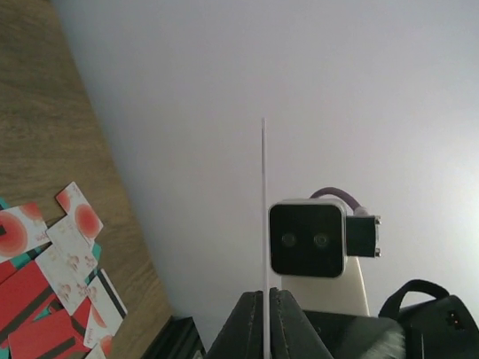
Q: How wide is the white card at (70, 290), so I know how far to open the claw? A rough figure will do.
A: 3 cm.
Q: What's the depth of the white card at (70, 290) in this frame? A rough figure will do.
A: 45 cm.
Q: Find the distance between the red card at (44, 341) and the camera. A rough figure will do.
A: 39 cm.
Q: What would a ruler say the white card at (70, 290) is, lengthwise? A rough figure will do.
A: 9 cm.
Q: Please estimate how far the white card at (70, 290) lies from the red card at (44, 341). A rough figure will do.
A: 7 cm.
